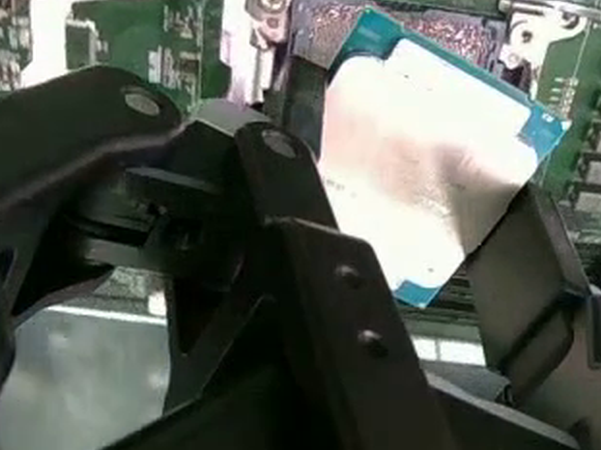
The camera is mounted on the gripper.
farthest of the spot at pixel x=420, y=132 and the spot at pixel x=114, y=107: The spot at pixel x=420, y=132
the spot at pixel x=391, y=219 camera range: 0.151 m
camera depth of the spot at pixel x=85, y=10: 0.217 m
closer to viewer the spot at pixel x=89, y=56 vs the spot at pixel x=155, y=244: The spot at pixel x=155, y=244
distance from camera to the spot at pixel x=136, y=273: 0.265 m
